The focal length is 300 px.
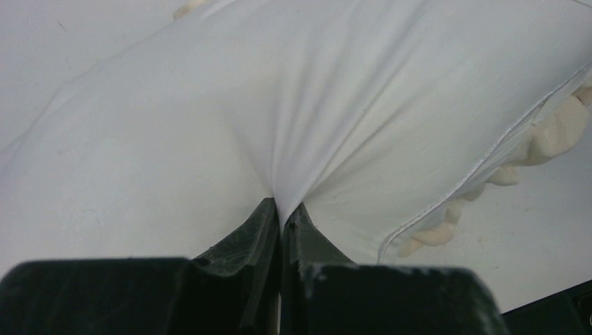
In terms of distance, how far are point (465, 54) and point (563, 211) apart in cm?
37.3

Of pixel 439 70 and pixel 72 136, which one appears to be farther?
pixel 72 136

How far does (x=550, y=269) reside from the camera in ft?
1.398

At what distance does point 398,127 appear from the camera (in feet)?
0.752

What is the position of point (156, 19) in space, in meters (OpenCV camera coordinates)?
(-0.191, -0.210, 0.413)

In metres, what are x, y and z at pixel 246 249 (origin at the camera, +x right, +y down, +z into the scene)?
(-0.013, 0.022, 0.085)

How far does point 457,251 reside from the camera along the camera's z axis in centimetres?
41.1

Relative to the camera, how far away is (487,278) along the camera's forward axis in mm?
409

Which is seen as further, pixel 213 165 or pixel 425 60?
pixel 213 165

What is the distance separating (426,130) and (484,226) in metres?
0.275

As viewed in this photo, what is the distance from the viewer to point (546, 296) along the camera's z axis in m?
0.415

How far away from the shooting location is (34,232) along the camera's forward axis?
34.1 cm

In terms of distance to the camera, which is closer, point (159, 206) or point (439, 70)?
point (439, 70)

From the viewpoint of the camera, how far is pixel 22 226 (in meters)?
0.341

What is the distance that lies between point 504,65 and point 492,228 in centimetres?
27.0

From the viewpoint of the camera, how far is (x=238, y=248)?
8.5 cm

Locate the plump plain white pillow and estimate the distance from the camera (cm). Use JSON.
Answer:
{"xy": [139, 146], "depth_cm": 32.7}
